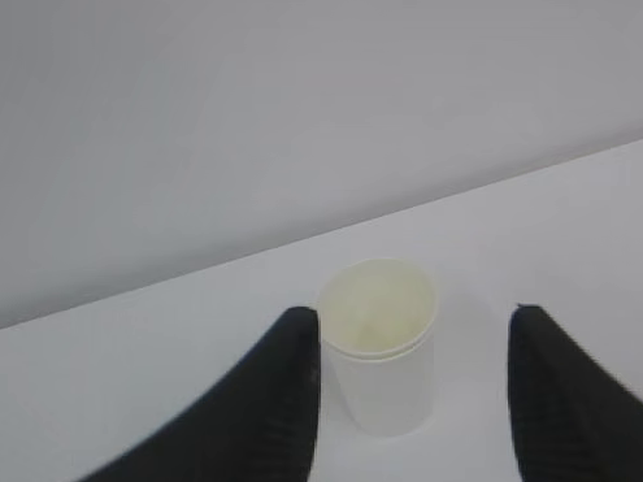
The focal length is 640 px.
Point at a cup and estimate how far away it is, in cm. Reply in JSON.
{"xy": [378, 304], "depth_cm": 38.2}
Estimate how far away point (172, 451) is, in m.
0.073
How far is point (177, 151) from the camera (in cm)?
47.1
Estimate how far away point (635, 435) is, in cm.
7.6
